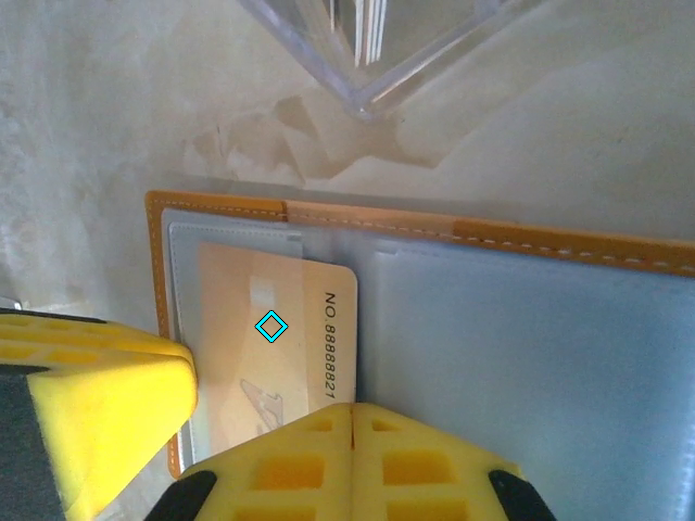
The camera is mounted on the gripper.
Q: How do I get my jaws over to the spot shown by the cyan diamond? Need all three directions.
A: 1.9 centimeters left / 1.3 centimeters up / 1.9 centimeters forward.
